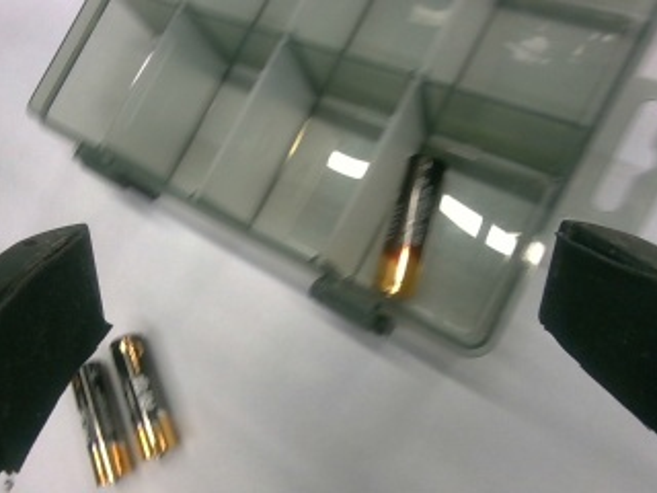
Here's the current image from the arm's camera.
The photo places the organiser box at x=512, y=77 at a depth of seventeen centimetres.
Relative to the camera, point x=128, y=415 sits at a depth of eighteen centimetres.
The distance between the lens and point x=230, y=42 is eighteen centimetres.
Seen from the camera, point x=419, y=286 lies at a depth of sixteen centimetres.
